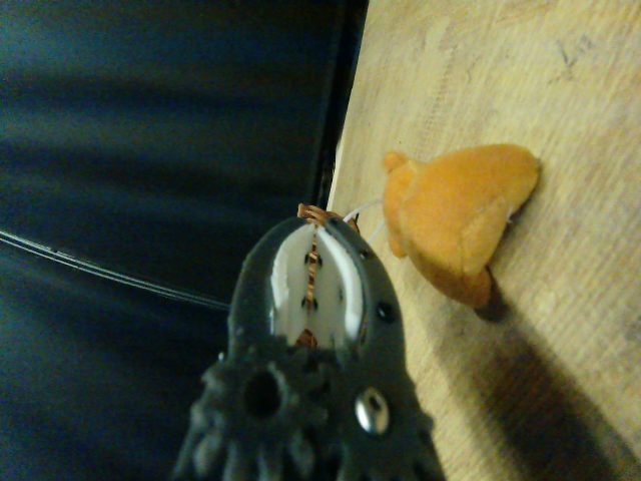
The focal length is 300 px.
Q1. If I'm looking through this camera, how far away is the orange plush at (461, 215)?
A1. 7.9 centimeters

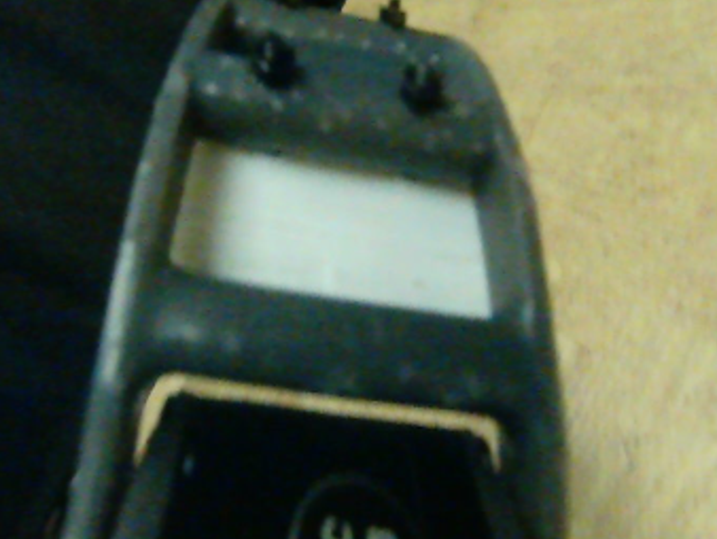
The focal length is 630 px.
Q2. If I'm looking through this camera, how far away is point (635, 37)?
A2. 24.7 centimeters

